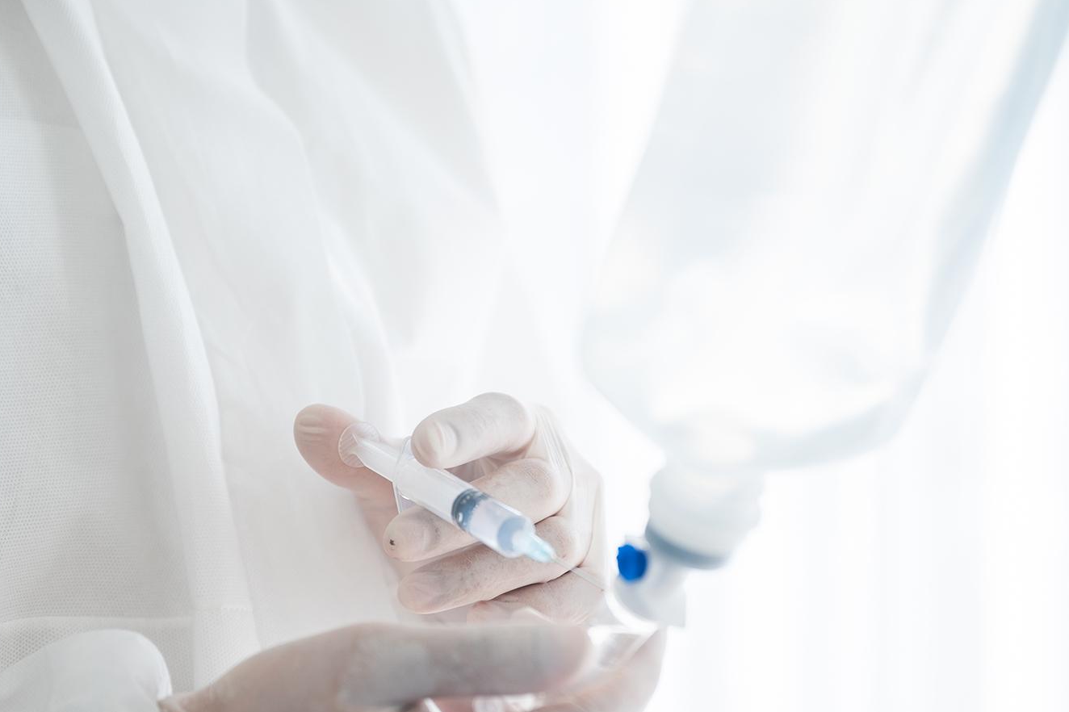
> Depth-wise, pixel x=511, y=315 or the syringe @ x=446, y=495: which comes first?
syringe @ x=446, y=495
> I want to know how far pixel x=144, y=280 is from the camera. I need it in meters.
0.46
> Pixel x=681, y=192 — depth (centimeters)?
38
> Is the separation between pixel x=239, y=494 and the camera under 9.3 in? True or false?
False.
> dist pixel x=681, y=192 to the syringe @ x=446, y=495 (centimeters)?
14
